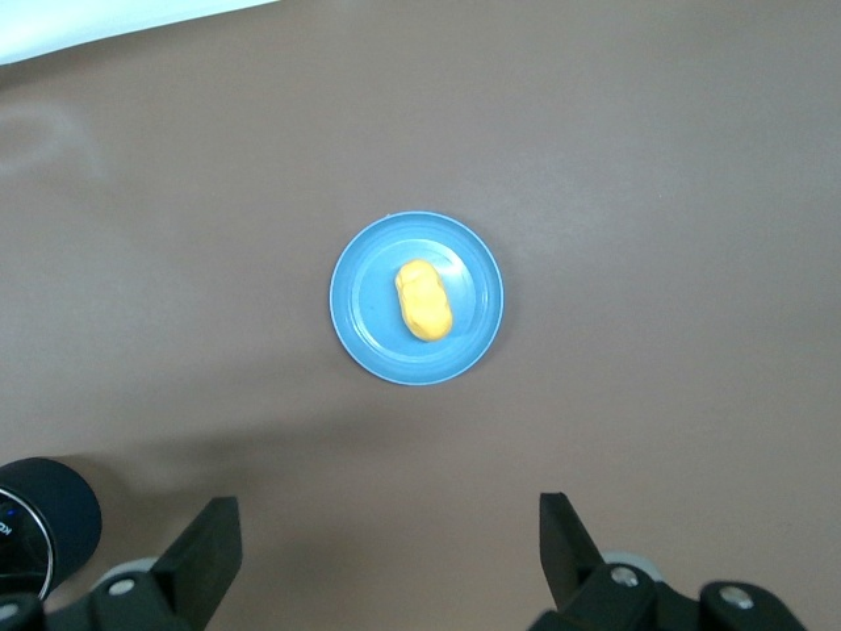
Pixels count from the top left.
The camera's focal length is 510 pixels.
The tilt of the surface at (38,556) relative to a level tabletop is 10 deg.
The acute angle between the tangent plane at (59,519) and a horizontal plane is 90 deg.
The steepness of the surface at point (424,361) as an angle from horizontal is 16 deg.
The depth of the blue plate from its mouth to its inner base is 13 mm.
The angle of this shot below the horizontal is 85 deg.
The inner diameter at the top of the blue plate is 181 mm.
